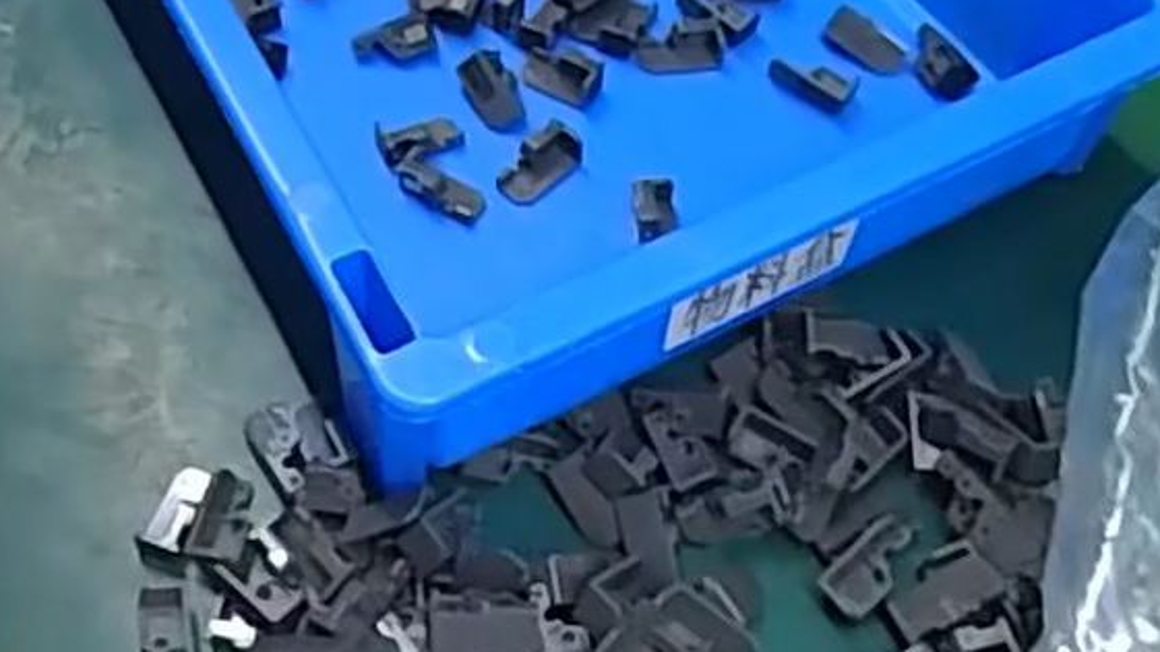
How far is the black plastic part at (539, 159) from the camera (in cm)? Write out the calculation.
Edge pixels: (503, 197), (573, 132)
Actual size ≈ 2.4 cm
Size in pixels = √((573 - 503)² + (197 - 132)²) = 96 px
Focal length ≈ 1380 px
Depth = focal length × actual size / size in pixels = 1380 × 2.4 / 96 = 34.5 cm
